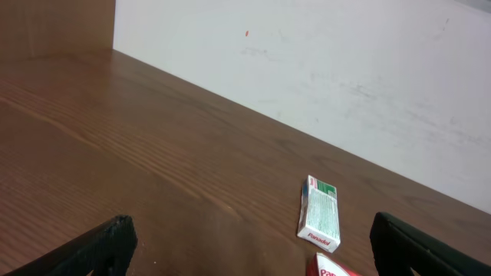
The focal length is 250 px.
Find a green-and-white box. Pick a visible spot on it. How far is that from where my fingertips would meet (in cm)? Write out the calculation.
Where the fingertips would meet: at (244, 226), depth ≈ 9.5 cm
Green-and-white box: at (319, 219), depth ≈ 32.7 cm
Ahead = object depth − fingertip depth = 32.7 − 9.5 = 23.2 cm
Right of the fingertips ≈ 9.6 cm
Down from the fingertips ≈ 7.3 cm
Distance = √(ahead² + right² + down²) = √(23.2² + 9.6² + 7.3²) = 26.1 cm
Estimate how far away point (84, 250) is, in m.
0.068
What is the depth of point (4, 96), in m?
0.381
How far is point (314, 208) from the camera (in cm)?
34.1
